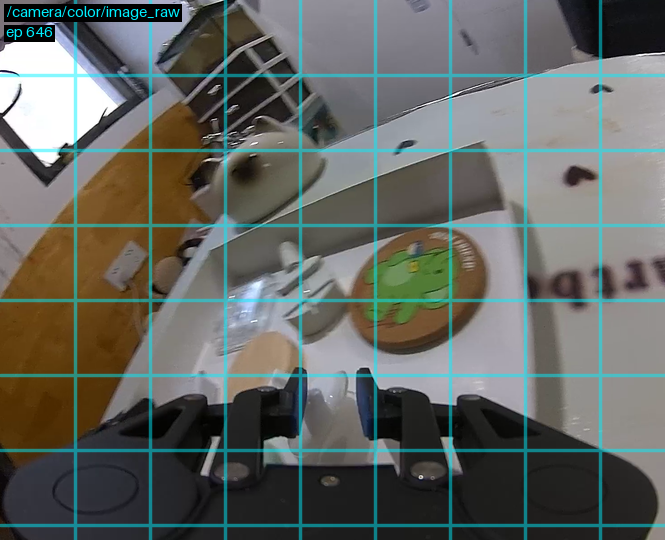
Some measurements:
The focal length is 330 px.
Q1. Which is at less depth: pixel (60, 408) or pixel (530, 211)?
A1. The closer one is pixel (530, 211).

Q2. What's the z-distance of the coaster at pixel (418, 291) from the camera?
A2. Roughly 206 millimeters.

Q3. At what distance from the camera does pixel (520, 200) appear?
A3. Close to 219 millimeters.

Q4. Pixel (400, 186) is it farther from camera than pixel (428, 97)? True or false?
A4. false

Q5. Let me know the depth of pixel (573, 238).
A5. Depth: 171 millimeters.

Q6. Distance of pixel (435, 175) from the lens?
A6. Approximately 233 millimeters.

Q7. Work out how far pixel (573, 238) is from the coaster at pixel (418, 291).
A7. They're about 109 millimeters apart.

